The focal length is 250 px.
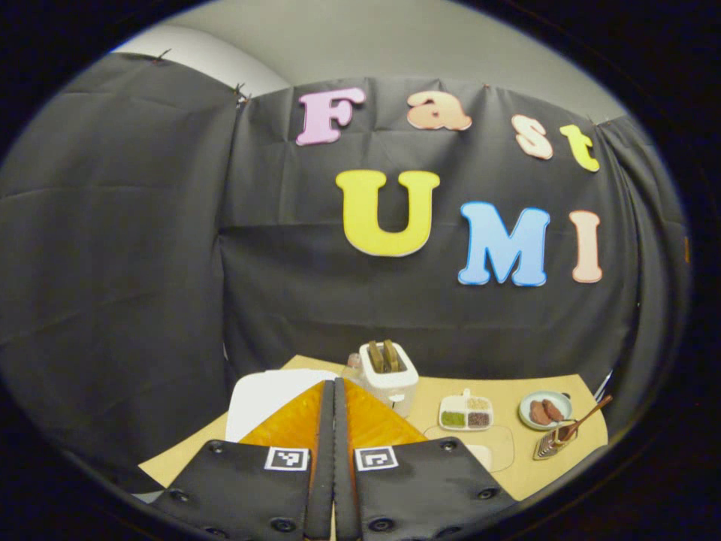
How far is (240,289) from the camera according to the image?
91.3cm

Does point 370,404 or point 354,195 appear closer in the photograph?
point 370,404

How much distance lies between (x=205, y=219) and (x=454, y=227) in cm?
96.2

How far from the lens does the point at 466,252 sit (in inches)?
30.61

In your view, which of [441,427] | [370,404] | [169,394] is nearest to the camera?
[370,404]

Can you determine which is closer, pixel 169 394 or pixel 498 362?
pixel 169 394

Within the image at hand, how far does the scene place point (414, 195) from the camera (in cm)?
77.5

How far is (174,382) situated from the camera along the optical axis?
0.597 metres

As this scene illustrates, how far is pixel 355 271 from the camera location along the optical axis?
84.7 centimetres

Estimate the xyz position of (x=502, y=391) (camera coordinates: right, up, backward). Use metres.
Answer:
(0.495, -0.448, -0.609)

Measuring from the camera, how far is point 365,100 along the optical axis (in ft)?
2.573

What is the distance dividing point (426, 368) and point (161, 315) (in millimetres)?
1010

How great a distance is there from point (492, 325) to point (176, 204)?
1295 mm

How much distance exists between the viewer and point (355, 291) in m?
0.855

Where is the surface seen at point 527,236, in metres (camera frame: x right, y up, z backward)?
(0.619, 0.142, -0.721)

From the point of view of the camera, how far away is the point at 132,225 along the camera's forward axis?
502 mm

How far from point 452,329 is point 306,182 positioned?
82.7cm

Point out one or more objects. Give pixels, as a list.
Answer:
- bench [572, 387]
